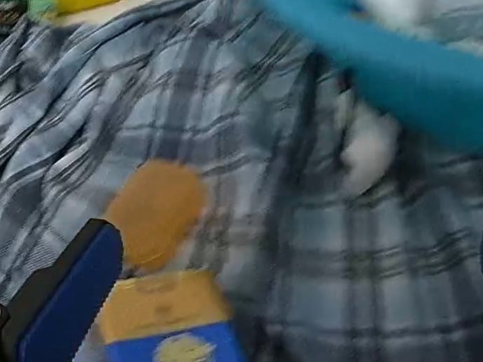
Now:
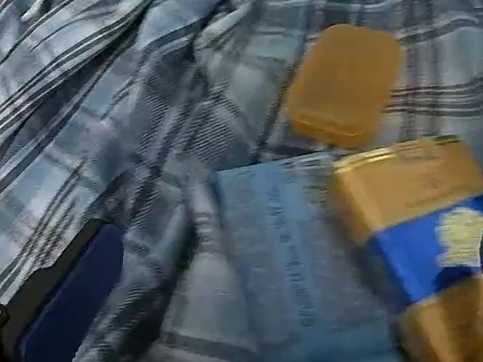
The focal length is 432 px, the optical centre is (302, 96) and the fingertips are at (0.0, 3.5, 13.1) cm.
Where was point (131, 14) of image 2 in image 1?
[10, 146]
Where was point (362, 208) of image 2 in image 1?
[103, 324]
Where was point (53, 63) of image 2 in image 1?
out of view
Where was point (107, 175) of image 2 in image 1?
out of view
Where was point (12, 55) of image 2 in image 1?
out of view
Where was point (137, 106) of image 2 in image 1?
out of view
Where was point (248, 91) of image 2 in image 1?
[70, 220]
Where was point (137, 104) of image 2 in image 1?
out of view
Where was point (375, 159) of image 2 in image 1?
[124, 287]
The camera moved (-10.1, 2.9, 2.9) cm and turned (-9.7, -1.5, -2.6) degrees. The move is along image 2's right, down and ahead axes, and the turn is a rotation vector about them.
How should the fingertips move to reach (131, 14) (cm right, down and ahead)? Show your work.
Same point in image 1: (10, 146)
Lens distortion: too large to triangulate
Depth ≈ 22.9 cm
Right of the camera ≈ -9.7 cm
Down from the camera ≈ -4.7 cm
Offset = (right, down, depth) − fingertips = (-9.7, -4.7, 22.9) − (0.0, 3.5, 13.1) = (-9.7, -8.2, 9.8) cm
Would the fingertips close on that exact spot? no
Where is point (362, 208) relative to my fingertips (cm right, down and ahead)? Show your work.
Same point in image 1: (103, 324)
Lens distortion: too large to triangulate
Depth ≈ 13.4 cm
Right of the camera = (x − centre x) × depth ÷ focal length = (362 − 302) × 13.4 ÷ 432 = 1.9 cm
Down from the camera = (y − centre y) × depth ÷ focal length = (208 − 96) × 13.4 ÷ 432 = 3.5 cm
Offset = (right, down, depth) − fingertips = (1.9, 3.5, 13.4) − (0.0, 3.5, 13.1) = (1.9, 0.0, 0.3) cm
Would the fingertips close on that exact spot? yes
